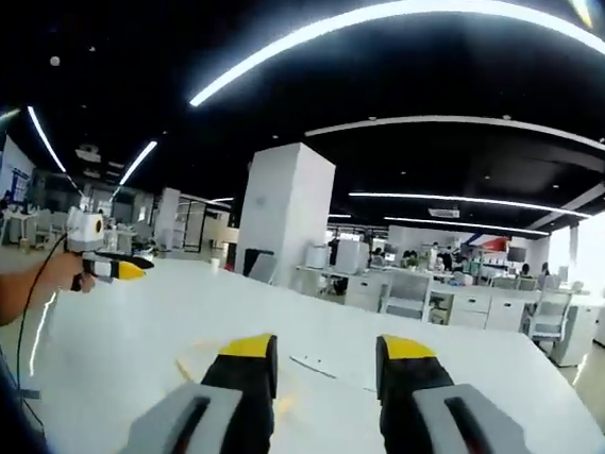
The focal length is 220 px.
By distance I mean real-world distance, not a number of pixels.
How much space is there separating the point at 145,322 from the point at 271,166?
3.347 m

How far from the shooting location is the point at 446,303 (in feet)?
6.812

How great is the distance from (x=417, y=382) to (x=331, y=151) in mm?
3948

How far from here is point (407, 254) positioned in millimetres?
5123

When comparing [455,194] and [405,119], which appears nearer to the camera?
[405,119]

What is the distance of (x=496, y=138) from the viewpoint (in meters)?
1.958

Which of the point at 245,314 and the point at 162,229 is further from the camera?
the point at 162,229

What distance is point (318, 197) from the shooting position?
12.215 feet

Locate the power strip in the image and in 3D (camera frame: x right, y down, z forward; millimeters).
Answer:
(316, 367), at (24, 312, 429)

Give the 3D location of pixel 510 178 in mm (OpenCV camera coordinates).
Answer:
(3570, -948, 2564)

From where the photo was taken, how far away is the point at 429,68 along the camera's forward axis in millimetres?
1519

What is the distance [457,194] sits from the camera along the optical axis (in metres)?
3.908

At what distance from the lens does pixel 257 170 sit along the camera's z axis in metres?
3.778

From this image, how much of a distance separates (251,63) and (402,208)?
14.824ft

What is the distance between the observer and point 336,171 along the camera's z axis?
455.6 centimetres

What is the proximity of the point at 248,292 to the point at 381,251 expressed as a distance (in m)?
4.423

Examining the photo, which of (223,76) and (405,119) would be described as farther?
(405,119)

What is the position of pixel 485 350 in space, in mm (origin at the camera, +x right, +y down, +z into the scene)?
(575, 390, 452)
